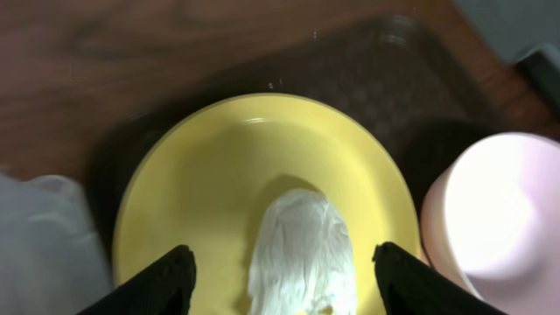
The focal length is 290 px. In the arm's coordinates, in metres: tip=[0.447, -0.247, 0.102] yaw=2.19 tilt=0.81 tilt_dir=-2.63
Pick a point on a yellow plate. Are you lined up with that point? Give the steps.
Yellow plate: at (267, 143)
Going straight down, the gripper lands at: (265, 260)
Gap right in the image ~ 0.000 m
Gap up in the image ~ 0.082 m
Image right, in the arm's axes = (cos(yaw), sin(yaw)) = (cos(2.19), sin(2.19)) = (-0.580, 0.814)
Image up, in the arm's axes = (-sin(yaw), cos(yaw)) = (-0.814, -0.580)
Move = gap right * image right + gap up * image up = 0.000 * (-0.580, 0.814) + 0.082 * (-0.814, -0.580) = (-0.067, -0.048) m
New position = tip + move = (0.447, -0.247) + (-0.067, -0.048) = (0.380, -0.295) m
Length of the move = sqrt((-0.067)**2 + (-0.048)**2) = 0.082 m
Lined up (within 0.02 m)? 0.082 >= 0.02, so no
